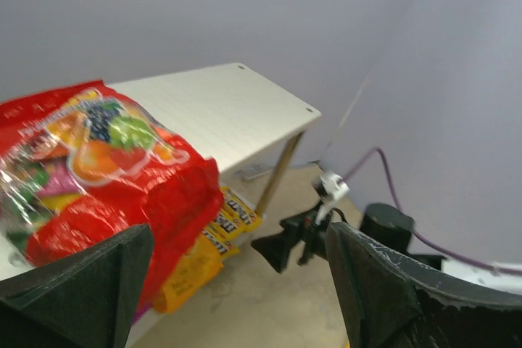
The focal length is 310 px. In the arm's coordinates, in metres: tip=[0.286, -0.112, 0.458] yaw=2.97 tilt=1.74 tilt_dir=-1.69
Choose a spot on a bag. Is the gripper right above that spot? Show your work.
Bag: pixel (81, 170)
Spot straight below the gripper: (195, 327)
Error right in the image ~ -0.098 m
Error up in the image ~ 0.063 m
Image right, in the arm's axes = (cos(yaw), sin(yaw)) = (cos(2.97), sin(2.97)) = (-0.985, 0.171)
Image up, in the arm's axes = (-sin(yaw), cos(yaw)) = (-0.171, -0.985)
Move = error right * image right + error up * image up = -0.098 * (-0.985, 0.171) + 0.063 * (-0.171, -0.985) = (0.086, -0.079) m
New position = tip + move = (0.286, -0.112) + (0.086, -0.079) = (0.372, -0.191) m
Distance to move = sqrt(0.086**2 + (-0.079)**2) = 0.117 m
Lined up (within 0.02 m)? 0.117 >= 0.02, so no
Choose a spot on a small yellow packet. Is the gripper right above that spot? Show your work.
Small yellow packet: pixel (199, 266)
Spot straight below the gripper: (195, 327)
Error right in the image ~ 0.022 m
Error up in the image ~ 0.218 m
Image right, in the arm's axes = (cos(yaw), sin(yaw)) = (cos(2.97), sin(2.97)) = (-0.985, 0.171)
Image up, in the arm's axes = (-sin(yaw), cos(yaw)) = (-0.171, -0.985)
Move = error right * image right + error up * image up = 0.022 * (-0.985, 0.171) + 0.218 * (-0.171, -0.985) = (-0.059, -0.211) m
New position = tip + move = (0.286, -0.112) + (-0.059, -0.211) = (0.227, -0.323) m
Distance to move = sqrt((-0.059)**2 + (-0.211)**2) = 0.219 m
Lined up (within 0.02 m)? 0.219 >= 0.02, so no
